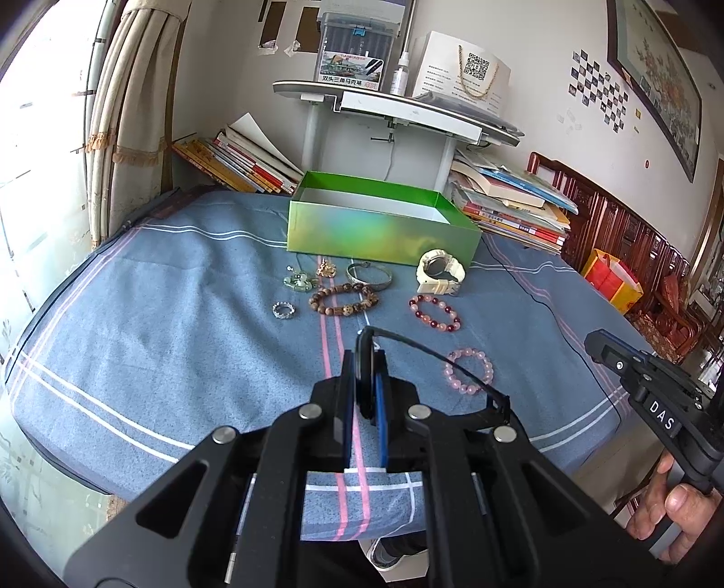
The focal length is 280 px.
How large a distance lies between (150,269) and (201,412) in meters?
0.226

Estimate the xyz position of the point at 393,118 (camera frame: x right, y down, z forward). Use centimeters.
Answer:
(5.6, -29.4, 41.9)

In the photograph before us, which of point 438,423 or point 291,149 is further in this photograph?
point 291,149

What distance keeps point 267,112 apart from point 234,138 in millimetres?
189

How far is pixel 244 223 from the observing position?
419 mm

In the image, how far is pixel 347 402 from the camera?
0.083 metres

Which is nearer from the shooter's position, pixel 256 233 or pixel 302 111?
pixel 256 233

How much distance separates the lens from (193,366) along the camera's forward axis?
0.635ft

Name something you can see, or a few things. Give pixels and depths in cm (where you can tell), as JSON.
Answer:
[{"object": "silver bangle", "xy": [369, 275]}, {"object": "pink bead bracelet", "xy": [469, 371]}, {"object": "black watch", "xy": [364, 371], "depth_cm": 10.7}, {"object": "white shelf stand", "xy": [389, 104], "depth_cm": 37.2}, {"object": "curtain", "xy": [131, 113]}, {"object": "ring", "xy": [283, 310]}]

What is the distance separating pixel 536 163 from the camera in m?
0.710

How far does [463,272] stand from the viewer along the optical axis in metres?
0.365

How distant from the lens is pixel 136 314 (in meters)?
0.219

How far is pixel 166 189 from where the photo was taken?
0.452 m

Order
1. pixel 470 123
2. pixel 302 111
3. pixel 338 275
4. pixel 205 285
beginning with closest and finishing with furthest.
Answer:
pixel 205 285
pixel 338 275
pixel 470 123
pixel 302 111

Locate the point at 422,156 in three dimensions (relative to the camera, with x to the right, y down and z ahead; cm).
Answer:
(16.8, -35.7, 69.2)

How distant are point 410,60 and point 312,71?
24.0cm

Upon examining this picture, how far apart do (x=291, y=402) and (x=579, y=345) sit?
1.282ft

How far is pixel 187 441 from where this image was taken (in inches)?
5.56
